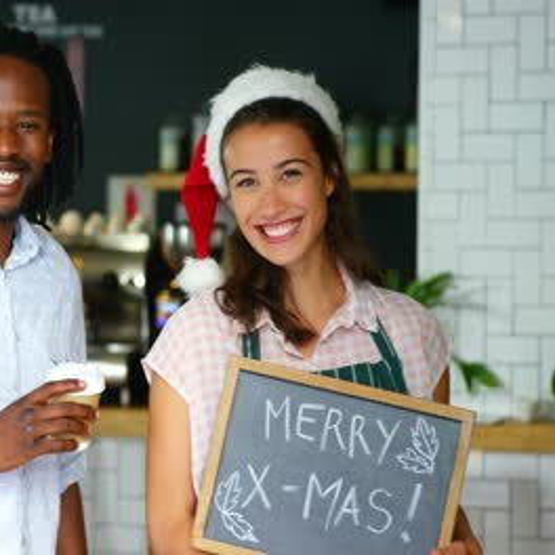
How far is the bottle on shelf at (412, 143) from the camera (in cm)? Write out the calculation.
Endpoints: (412, 120), (410, 173)
Actual size ≈ 23.3 cm
Size in the image = √((412 - 410)² + (173 - 120)²) = 53 px
Focal length ≈ 1280 px
Distance from the camera = focal length · actual size / size in the image = 1280 · 23.3 / 53 = 562.7 cm
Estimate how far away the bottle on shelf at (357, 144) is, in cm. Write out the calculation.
Endpoints: (357, 115), (358, 173)
Actual size ≈ 26.1 cm
Size in the image = √((358 - 357)² + (173 - 115)²) = 58 px
Distance from the camera = focal length · actual size / size in the image = 1280 · 26.1 / 58 = 576.0 cm
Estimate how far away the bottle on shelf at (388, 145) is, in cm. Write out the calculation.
Endpoints: (387, 120), (386, 172)
Actual size ≈ 23.5 cm
Size in the image = √((387 - 386)² + (172 - 120)²) = 52 px
Distance from the camera = focal length · actual size / size in the image = 1280 · 23.5 / 52 = 578.5 cm
